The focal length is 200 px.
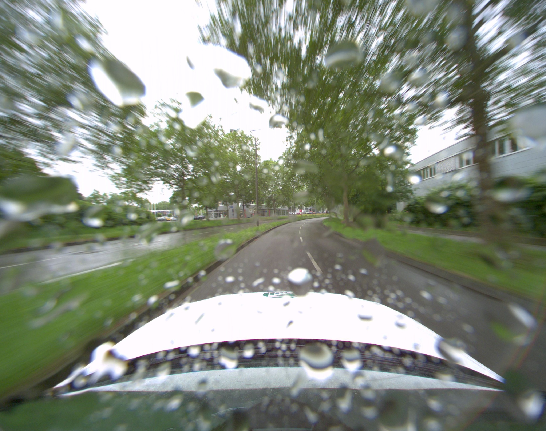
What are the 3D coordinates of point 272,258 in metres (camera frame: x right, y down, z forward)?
(-0.14, 1.57, 7.38)

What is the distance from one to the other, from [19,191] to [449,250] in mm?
47492

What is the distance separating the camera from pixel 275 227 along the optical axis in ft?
79.7

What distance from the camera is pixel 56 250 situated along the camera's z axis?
10005 mm

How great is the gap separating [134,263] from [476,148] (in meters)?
9.99

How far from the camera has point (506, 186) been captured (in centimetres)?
1171

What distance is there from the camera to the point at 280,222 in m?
31.3

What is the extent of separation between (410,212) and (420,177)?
72.7 feet

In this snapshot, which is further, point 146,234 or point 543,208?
point 146,234

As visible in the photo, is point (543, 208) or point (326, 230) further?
point (326, 230)

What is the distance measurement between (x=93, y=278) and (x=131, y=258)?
1322 millimetres

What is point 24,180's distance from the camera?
45.0 feet

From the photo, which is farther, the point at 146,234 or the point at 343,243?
the point at 146,234

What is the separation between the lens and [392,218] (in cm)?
2658

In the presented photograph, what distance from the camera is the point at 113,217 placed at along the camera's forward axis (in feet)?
81.9

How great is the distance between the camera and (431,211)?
62.2ft

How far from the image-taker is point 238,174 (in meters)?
38.2

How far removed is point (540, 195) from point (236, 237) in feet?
48.6

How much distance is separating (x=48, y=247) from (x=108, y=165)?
7602mm

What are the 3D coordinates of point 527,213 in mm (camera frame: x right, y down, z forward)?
(13292, -51, 10850)

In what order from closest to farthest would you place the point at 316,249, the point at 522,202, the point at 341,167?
the point at 316,249, the point at 522,202, the point at 341,167

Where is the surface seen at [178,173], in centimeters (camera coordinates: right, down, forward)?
(-1066, -433, 2207)

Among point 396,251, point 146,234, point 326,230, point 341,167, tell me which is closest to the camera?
point 396,251
